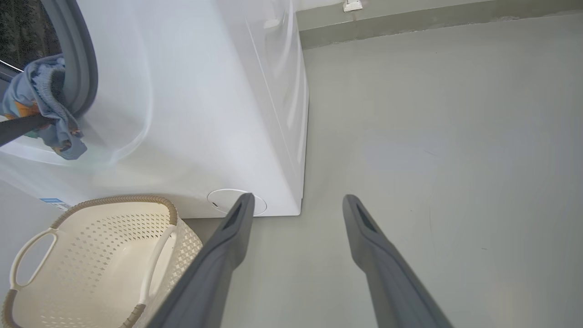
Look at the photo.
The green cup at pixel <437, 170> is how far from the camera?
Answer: The camera can't see the green cup from here.
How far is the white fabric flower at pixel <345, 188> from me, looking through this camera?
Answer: I don't see a white fabric flower.
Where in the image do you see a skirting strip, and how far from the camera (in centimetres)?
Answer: <409, 23>, 71.7 cm
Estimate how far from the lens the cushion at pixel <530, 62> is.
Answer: The camera can't see the cushion from here.
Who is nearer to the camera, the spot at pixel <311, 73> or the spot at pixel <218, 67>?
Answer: For the spot at pixel <311, 73> versus the spot at pixel <218, 67>, closer to the camera is the spot at pixel <218, 67>.
